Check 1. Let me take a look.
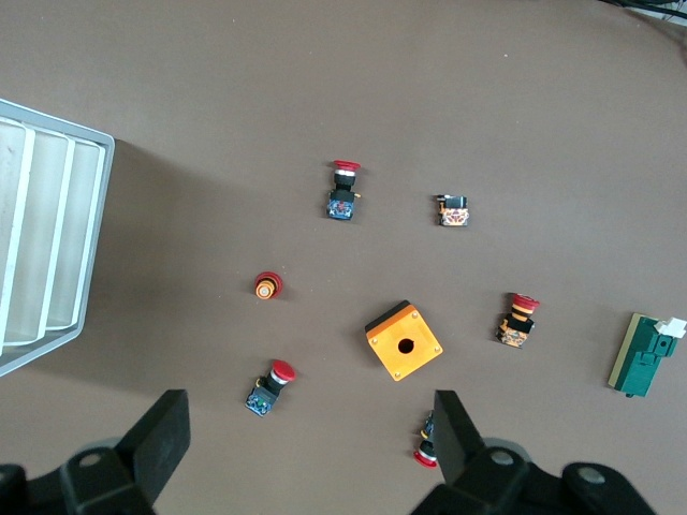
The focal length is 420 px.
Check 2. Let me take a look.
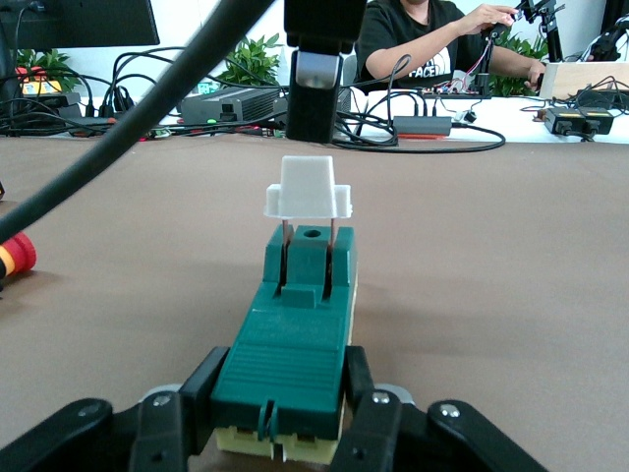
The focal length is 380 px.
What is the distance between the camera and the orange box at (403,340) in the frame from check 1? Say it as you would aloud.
Fifty-seven centimetres
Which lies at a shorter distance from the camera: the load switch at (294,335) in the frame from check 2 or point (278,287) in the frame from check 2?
The load switch at (294,335) in the frame from check 2
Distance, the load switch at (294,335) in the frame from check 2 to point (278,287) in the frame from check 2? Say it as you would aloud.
Four centimetres
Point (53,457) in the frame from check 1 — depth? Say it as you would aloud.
Sixty-two centimetres
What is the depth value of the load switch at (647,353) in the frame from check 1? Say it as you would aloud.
Sixty-one centimetres
